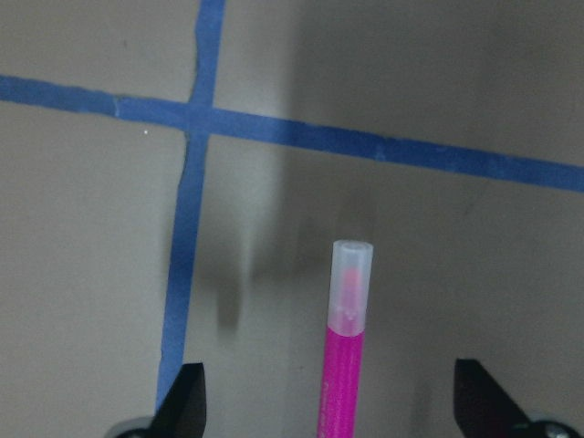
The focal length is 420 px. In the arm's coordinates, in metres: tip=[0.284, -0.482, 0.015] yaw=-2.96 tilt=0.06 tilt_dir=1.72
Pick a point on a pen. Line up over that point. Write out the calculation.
Pen: at (346, 366)
Where the gripper would land: (323, 345)
Error right in the image ≈ 0.010 m
Error up in the image ≈ -0.009 m
Image right, in the arm's axes = (cos(yaw), sin(yaw)) = (cos(-2.96), sin(-2.96)) = (-0.984, -0.181)
Image up, in the arm's axes = (-sin(yaw), cos(yaw)) = (0.181, -0.984)
Move = error right × image right + error up × image up = 0.010 × (-0.984, -0.181) + (-0.009) × (0.181, -0.984) = (-0.011, 0.007) m
New position = tip + move = (0.284, -0.482) + (-0.011, 0.007) = (0.273, -0.475) m
Length of the move = √((-0.011)² + 0.007²) = 0.013 m
Lined up before the move (within 0.02 m)? 0.013 < 0.02, so yes
